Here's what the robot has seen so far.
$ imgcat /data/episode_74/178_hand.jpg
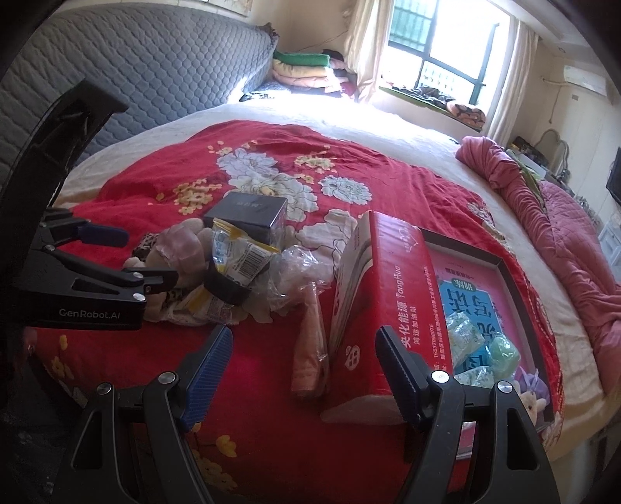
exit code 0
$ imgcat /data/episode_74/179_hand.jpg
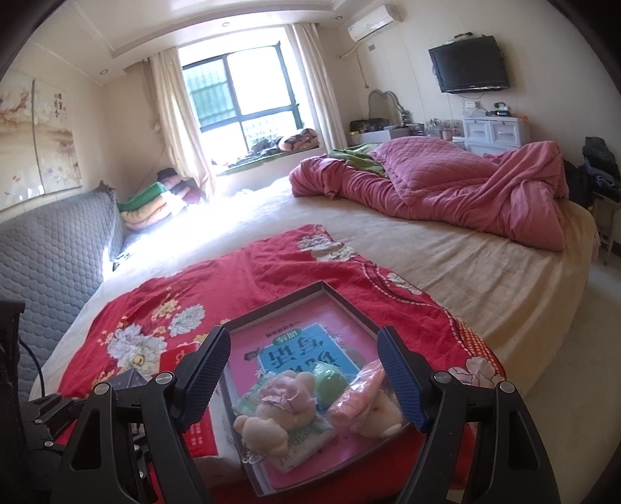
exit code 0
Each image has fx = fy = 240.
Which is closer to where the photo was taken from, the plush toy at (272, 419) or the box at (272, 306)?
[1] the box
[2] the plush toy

2

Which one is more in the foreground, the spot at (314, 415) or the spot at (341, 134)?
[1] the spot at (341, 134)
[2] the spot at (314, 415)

2

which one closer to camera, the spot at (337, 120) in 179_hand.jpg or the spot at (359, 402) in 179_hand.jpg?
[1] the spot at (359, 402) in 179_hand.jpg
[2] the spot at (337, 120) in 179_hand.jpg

1

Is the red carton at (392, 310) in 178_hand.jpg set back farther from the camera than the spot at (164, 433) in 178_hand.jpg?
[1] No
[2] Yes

2

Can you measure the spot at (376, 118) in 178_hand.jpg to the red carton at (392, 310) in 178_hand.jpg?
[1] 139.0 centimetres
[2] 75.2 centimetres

1

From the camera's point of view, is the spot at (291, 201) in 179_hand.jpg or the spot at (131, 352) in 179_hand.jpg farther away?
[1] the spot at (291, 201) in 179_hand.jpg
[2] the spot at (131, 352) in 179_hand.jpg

1

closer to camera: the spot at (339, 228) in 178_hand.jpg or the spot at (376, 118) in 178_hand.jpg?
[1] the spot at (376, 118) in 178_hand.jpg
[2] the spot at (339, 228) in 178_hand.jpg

2

